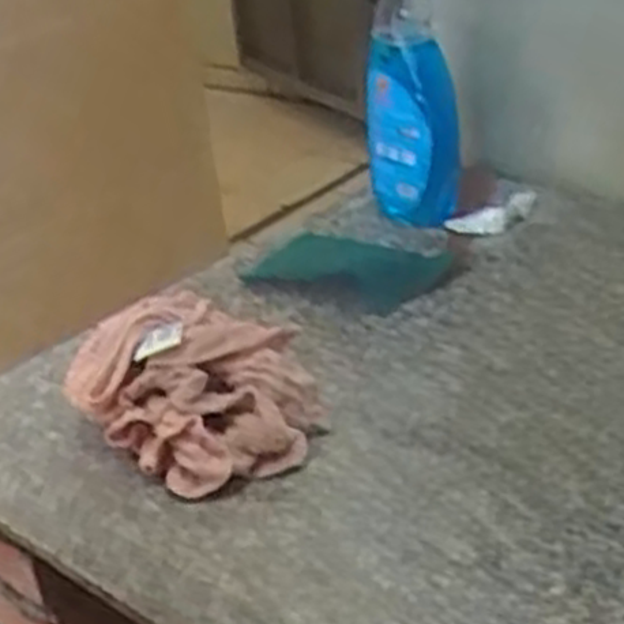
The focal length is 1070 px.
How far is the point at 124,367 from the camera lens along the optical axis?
58.7 centimetres

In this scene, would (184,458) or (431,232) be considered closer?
(184,458)

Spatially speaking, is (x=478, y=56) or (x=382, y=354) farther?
(x=478, y=56)

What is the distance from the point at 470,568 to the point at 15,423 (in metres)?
0.31

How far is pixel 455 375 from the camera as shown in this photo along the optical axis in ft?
2.22

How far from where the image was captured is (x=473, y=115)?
3.408 ft

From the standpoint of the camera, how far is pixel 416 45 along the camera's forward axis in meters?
0.85

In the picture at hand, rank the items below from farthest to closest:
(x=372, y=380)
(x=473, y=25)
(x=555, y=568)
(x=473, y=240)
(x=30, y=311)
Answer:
1. (x=30, y=311)
2. (x=473, y=25)
3. (x=473, y=240)
4. (x=372, y=380)
5. (x=555, y=568)

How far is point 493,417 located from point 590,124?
44.6 cm

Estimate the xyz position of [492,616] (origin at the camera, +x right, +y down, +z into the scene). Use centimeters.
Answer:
(8.3, 14.0, 48.2)

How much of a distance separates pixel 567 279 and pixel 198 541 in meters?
0.37

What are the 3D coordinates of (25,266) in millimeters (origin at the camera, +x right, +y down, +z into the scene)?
(-463, -72, 1736)

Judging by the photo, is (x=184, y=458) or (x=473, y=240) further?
(x=473, y=240)

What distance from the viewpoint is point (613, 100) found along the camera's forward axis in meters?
0.96

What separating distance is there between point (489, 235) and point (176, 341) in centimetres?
36.7

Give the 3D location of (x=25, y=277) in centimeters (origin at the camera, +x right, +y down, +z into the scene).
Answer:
(-46.4, -5.5, 173.7)

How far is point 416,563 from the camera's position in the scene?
0.52 metres

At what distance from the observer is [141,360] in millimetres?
590

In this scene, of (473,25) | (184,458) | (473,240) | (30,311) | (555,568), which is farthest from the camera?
(30,311)

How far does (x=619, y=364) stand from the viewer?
67.7 centimetres

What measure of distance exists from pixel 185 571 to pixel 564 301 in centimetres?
35.0

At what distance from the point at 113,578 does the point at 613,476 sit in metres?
0.27

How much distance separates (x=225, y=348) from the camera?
1.958 feet
